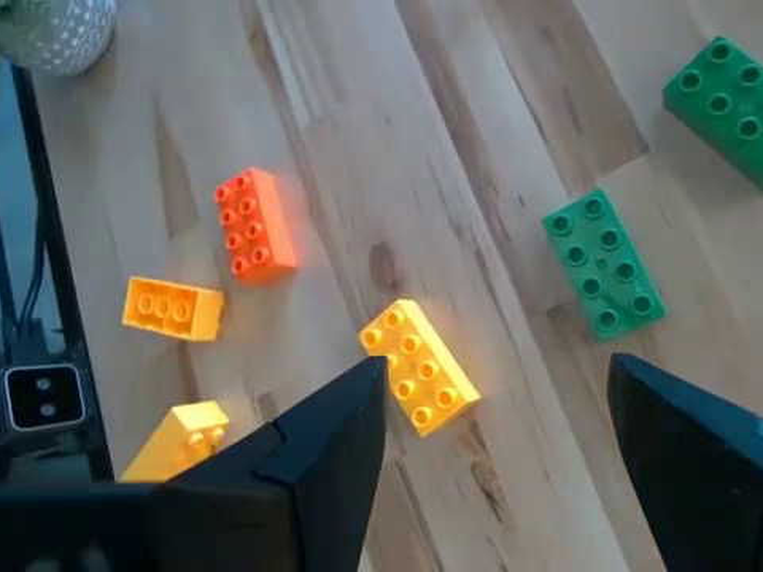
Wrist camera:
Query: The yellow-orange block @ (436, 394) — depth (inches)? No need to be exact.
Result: The yellow-orange block @ (436, 394) sits 10 in from the camera.
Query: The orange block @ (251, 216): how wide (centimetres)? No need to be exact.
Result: To grasp the orange block @ (251, 216), the gripper must open about 4 cm.
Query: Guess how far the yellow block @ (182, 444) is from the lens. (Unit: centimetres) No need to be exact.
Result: From the viewpoint of this photo, the yellow block @ (182, 444) is 30 cm away.
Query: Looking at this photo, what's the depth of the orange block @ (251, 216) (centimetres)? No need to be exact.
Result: The orange block @ (251, 216) sits 31 cm from the camera.
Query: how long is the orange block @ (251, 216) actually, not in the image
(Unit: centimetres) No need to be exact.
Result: Tip to tip, the orange block @ (251, 216) measures about 7 cm.
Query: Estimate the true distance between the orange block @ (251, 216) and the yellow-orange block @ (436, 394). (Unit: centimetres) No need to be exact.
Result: The distance separating the orange block @ (251, 216) and the yellow-orange block @ (436, 394) is roughly 16 cm.
